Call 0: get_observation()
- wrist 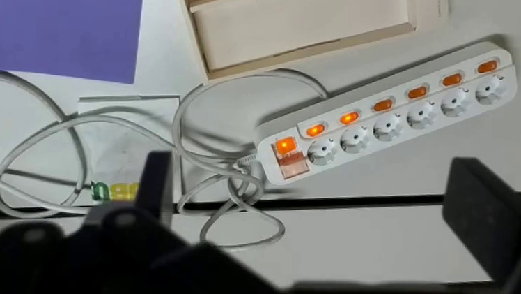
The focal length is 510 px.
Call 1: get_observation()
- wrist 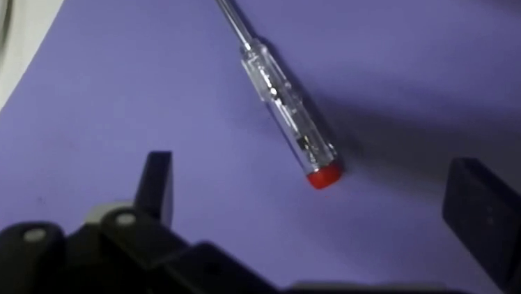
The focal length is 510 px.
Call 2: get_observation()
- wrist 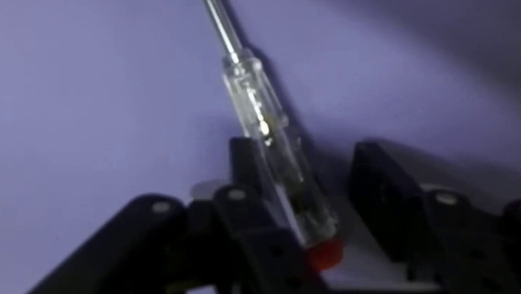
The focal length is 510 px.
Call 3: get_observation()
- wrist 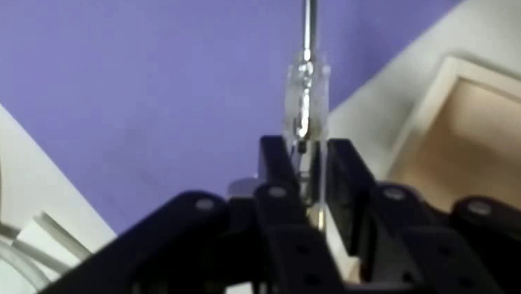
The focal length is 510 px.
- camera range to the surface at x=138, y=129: 10.6 inches
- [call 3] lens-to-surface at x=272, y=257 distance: 3.8 inches
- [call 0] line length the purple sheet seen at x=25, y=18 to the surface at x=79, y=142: 6.6 inches
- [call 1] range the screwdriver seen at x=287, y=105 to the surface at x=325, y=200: 2.0 inches
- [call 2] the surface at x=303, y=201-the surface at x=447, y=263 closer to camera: the surface at x=447, y=263
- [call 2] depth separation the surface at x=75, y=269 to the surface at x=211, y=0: 2.9 inches
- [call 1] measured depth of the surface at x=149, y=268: 3.8 inches
